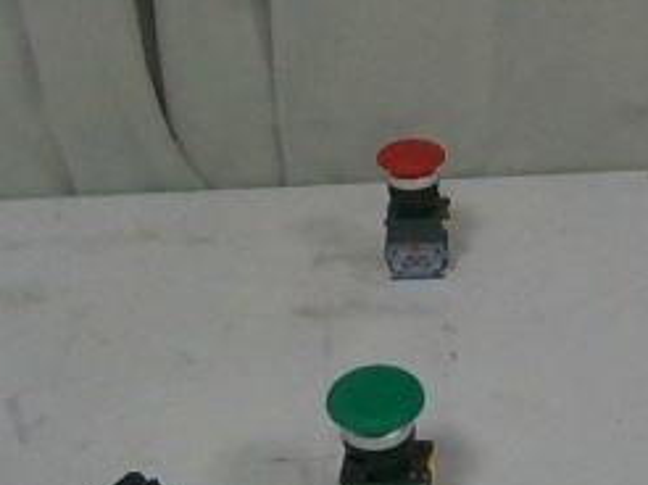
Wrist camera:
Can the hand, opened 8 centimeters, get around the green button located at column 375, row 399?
Yes
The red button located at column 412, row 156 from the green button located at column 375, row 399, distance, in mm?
207
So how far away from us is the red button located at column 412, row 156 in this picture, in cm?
58.1
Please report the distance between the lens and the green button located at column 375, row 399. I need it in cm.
40.4
